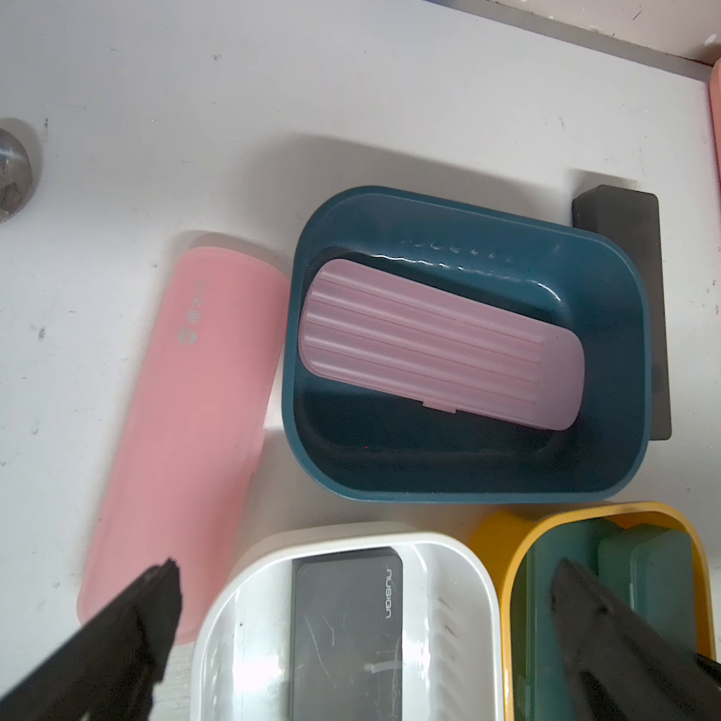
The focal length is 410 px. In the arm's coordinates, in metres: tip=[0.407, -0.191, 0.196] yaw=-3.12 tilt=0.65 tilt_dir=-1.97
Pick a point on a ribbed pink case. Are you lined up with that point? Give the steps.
Ribbed pink case: at (440, 349)
Where the gripper would land, going straight down: (284, 465)
Error right in the picture: about 0.097 m
Error up in the picture: about 0.071 m
Picture right, in the arm's axes = (cos(yaw), sin(yaw)) = (cos(-3.12), sin(-3.12)) = (-1.000, -0.022)
Picture up, in the arm's axes = (-sin(yaw), cos(yaw)) = (0.022, -1.000)
Move = error right * picture right + error up * picture up = 0.097 * (-1.000, -0.022) + 0.071 * (0.022, -1.000) = (-0.095, -0.073) m
Target = tip + move = (0.407, -0.191) + (-0.095, -0.073) = (0.312, -0.264) m
Length of the move = sqrt((-0.095)^2 + (-0.073)^2) = 0.120 m
Lined up (within 0.02 m)? 0.120 >= 0.02, so no
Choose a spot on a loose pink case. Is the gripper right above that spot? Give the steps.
Loose pink case: at (182, 425)
Where the gripper would land, going straight down: (284, 465)
Error right in the picture: about -0.062 m
Error up in the picture: about 0.026 m
Picture right, in the arm's axes = (cos(yaw), sin(yaw)) = (cos(-3.12), sin(-3.12)) = (-1.000, -0.022)
Picture up, in the arm's axes = (-sin(yaw), cos(yaw)) = (0.022, -1.000)
Move = error right * picture right + error up * picture up = -0.062 * (-1.000, -0.022) + 0.026 * (0.022, -1.000) = (0.063, -0.025) m
Target = tip + move = (0.407, -0.191) + (0.063, -0.025) = (0.470, -0.216) m
Length of the move = sqrt(0.063^2 + (-0.025)^2) = 0.068 m
Lined up (within 0.02 m)? 0.068 >= 0.02, so no
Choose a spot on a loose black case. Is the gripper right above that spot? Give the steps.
Loose black case: at (626, 217)
Where the gripper would land, going straight down: (284, 465)
Error right in the picture: about 0.274 m
Error up in the picture: about 0.180 m
Picture right, in the arm's axes = (cos(yaw), sin(yaw)) = (cos(-3.12), sin(-3.12)) = (-1.000, -0.022)
Picture up, in the arm's axes = (-sin(yaw), cos(yaw)) = (0.022, -1.000)
Move = error right * picture right + error up * picture up = 0.274 * (-1.000, -0.022) + 0.180 * (0.022, -1.000) = (-0.270, -0.186) m
Target = tip + move = (0.407, -0.191) + (-0.270, -0.186) = (0.137, -0.377) m
Length of the move = sqrt((-0.270)^2 + (-0.186)^2) = 0.328 m
Lined up (within 0.02 m)? 0.328 >= 0.02, so no
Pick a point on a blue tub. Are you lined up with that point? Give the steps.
Blue tub: at (608, 313)
Where the gripper would land, going straight down: (284, 465)
Error right in the picture: about 0.227 m
Error up in the picture: about 0.098 m
Picture right, in the arm's axes = (cos(yaw), sin(yaw)) = (cos(-3.12), sin(-3.12)) = (-1.000, -0.022)
Picture up, in the arm's axes = (-sin(yaw), cos(yaw)) = (0.022, -1.000)
Move = error right * picture right + error up * picture up = 0.227 * (-1.000, -0.022) + 0.098 * (0.022, -1.000) = (-0.225, -0.103) m
Target = tip + move = (0.407, -0.191) + (-0.225, -0.103) = (0.182, -0.294) m
Length of the move = sqrt((-0.225)^2 + (-0.103)^2) = 0.247 m
Lined up (within 0.02 m)? 0.247 >= 0.02, so no
